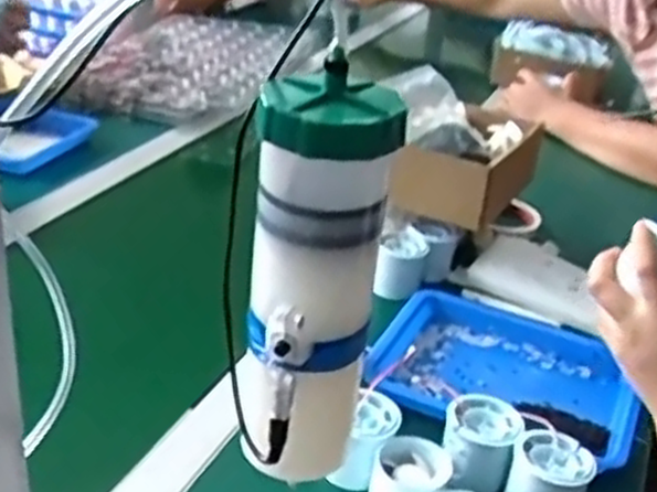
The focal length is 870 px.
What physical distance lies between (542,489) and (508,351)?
0.238m

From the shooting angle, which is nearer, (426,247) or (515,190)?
(426,247)

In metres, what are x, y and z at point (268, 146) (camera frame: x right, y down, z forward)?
(-0.024, -0.040, 0.343)

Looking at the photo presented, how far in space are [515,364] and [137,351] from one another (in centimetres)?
51.6

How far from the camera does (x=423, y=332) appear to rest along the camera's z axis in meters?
0.836

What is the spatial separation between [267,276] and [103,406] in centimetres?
81.5

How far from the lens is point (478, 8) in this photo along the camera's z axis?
214.6 cm

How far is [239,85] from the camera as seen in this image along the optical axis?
4.512ft

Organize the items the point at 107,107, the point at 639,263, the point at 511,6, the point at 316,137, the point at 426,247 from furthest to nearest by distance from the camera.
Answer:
the point at 511,6 → the point at 107,107 → the point at 426,247 → the point at 639,263 → the point at 316,137

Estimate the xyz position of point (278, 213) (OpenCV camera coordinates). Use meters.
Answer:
(-0.020, -0.013, 0.353)

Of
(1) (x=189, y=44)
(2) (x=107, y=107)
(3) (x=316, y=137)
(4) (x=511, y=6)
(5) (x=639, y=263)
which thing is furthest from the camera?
(4) (x=511, y=6)

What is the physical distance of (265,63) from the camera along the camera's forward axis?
1.474 metres

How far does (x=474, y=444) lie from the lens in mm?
626

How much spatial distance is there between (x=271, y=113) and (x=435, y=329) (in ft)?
1.788

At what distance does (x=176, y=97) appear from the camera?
1336mm

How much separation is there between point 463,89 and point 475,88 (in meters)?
0.042

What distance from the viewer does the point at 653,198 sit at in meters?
1.319

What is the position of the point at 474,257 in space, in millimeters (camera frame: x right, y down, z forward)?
(163, 13, 968)

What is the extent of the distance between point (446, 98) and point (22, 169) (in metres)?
0.537

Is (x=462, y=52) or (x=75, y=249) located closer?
(x=75, y=249)

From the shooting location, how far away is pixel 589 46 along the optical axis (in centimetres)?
170.6

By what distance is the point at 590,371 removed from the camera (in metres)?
0.788

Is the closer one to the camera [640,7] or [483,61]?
[640,7]
